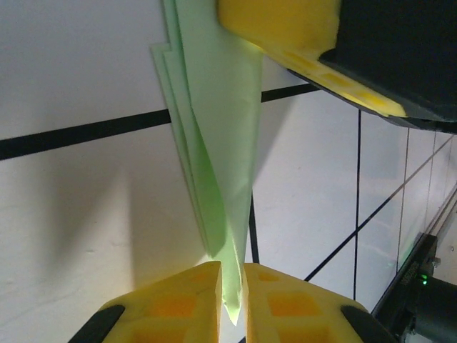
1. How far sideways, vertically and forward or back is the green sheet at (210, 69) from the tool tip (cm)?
0.7 cm left, then 6.2 cm up, then 2.3 cm forward
